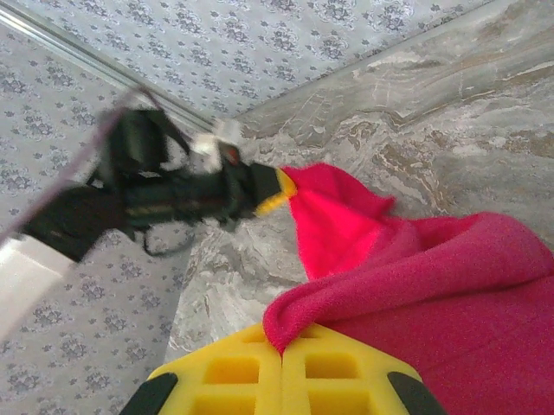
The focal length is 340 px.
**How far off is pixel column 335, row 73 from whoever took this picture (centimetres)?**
62.2 centimetres

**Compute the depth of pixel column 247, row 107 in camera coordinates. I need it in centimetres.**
82.1 centimetres

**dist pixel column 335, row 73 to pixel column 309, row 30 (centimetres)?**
9.3 centimetres

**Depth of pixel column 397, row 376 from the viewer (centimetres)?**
6.1 centimetres

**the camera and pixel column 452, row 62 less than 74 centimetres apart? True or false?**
True

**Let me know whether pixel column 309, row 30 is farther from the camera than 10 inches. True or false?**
True

